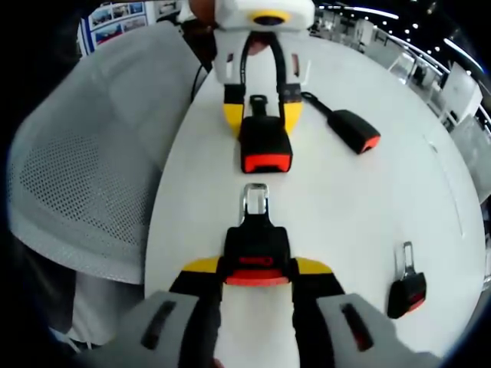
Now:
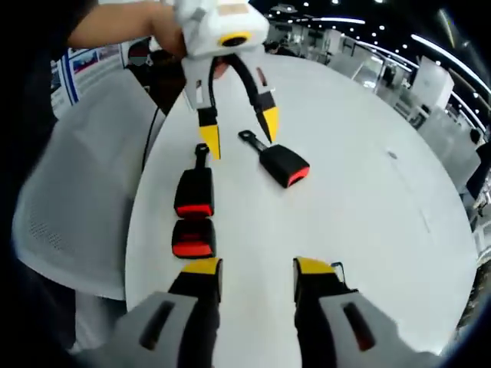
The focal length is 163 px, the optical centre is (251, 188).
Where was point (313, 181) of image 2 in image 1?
[377, 154]
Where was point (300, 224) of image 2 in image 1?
[375, 194]
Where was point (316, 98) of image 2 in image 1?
[363, 80]
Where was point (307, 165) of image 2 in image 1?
[378, 135]
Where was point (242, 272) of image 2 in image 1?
[322, 246]
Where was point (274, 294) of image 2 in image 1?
[353, 273]
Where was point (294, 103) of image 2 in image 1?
[345, 79]
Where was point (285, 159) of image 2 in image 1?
[358, 124]
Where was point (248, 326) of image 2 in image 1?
hidden
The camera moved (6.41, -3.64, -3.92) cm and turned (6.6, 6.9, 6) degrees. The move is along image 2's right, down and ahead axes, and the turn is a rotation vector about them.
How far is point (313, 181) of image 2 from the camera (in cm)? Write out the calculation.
In image 1: (377, 154)
Lens distortion: too large to triangulate
Depth by eye ≈ 25.3 cm
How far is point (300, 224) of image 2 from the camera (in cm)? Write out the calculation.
In image 1: (375, 194)
Lens distortion: too large to triangulate
Depth by eye ≈ 20.8 cm
